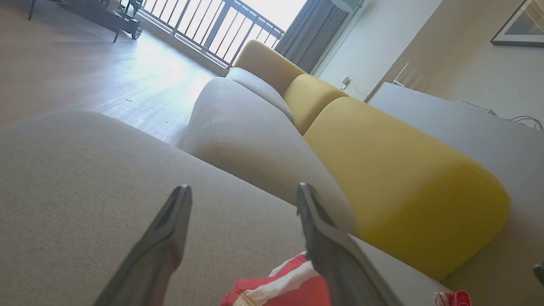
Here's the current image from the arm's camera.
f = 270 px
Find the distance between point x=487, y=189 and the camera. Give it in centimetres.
about 80.8 centimetres
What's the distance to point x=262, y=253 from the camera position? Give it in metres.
about 0.336 metres
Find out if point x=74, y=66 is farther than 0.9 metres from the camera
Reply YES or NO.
YES
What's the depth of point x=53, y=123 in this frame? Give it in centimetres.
about 33.9 centimetres
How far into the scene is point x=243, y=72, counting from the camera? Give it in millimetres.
about 2571 millimetres
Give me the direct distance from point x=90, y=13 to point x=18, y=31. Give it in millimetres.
about 1176 millimetres
